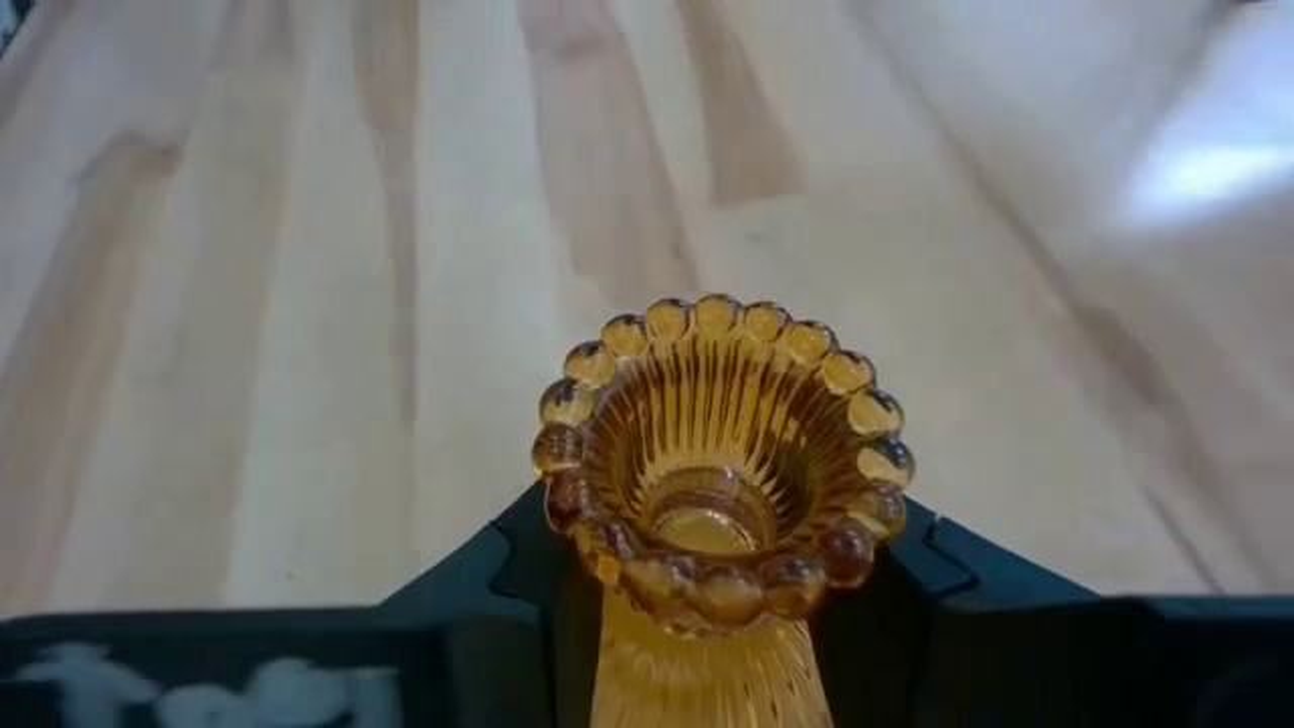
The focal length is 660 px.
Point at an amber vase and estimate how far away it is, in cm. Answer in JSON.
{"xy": [720, 453], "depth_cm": 9.9}
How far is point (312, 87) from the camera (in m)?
0.27
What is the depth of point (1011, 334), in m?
0.18
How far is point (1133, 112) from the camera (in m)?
0.23
